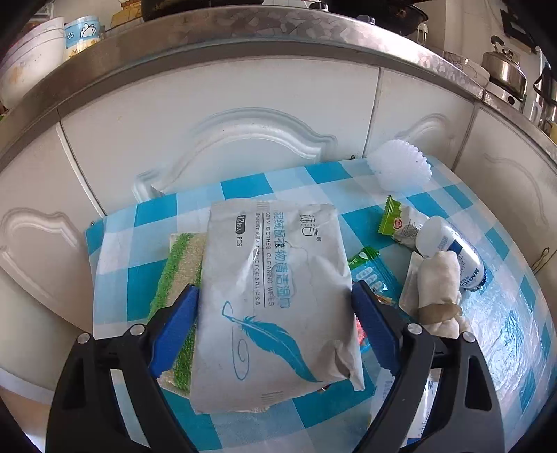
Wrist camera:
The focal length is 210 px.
Question: How far does the spot at pixel (405, 177) sit from the green-and-white cloth seen at (178, 272)?
1. 26.0 cm
2. 16.5 cm
3. 41.0 cm
4. 10.4 cm
Answer: 1

Question: How far does the ribbed white cup seen at (400, 167) sit from the spot at pixel (307, 181)?
1. 12.0 cm
2. 24.8 cm
Answer: 1

Question: How far does the green wrapper seen at (393, 220) sit from the spot at pixel (389, 343)?
1. 16.2 cm
2. 31.0 cm
Answer: 1

Question: How far does the spot at pixel (340, 141) sit from the crumpled tissue seen at (439, 289)?
1. 34.7 cm
2. 24.5 cm
Answer: 2

